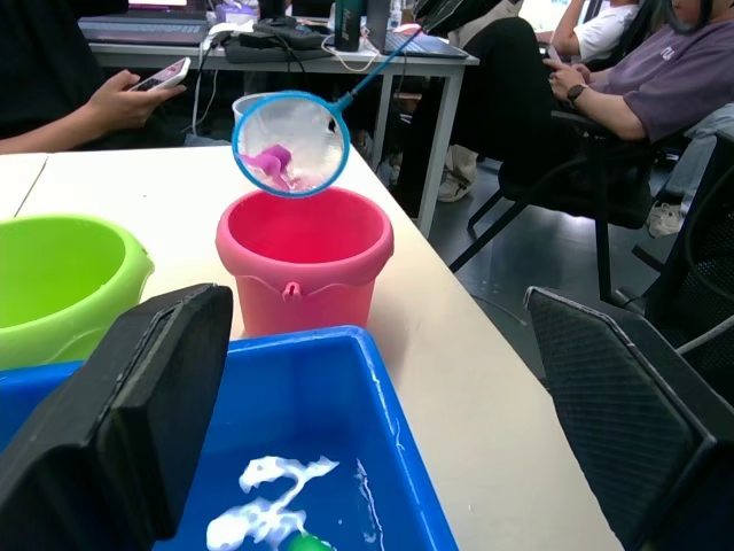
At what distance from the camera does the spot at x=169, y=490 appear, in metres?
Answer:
0.063
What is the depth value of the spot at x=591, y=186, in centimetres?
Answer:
120.5
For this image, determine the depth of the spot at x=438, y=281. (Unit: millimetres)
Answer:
406
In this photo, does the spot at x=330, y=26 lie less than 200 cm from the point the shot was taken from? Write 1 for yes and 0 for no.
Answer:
1
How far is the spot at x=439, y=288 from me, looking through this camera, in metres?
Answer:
0.398
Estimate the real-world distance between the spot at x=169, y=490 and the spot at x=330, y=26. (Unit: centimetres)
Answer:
126.9
